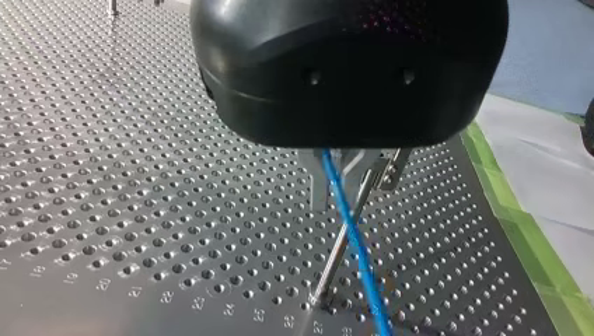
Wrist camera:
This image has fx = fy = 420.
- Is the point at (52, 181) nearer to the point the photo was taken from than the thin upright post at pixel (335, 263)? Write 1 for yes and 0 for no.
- 0
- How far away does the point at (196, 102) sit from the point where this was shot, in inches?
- 19.6 in
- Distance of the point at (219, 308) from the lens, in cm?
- 27.5 cm
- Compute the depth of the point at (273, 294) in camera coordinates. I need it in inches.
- 11.6 in
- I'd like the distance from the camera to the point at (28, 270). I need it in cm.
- 26.2 cm
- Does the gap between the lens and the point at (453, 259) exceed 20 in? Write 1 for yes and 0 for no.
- 0
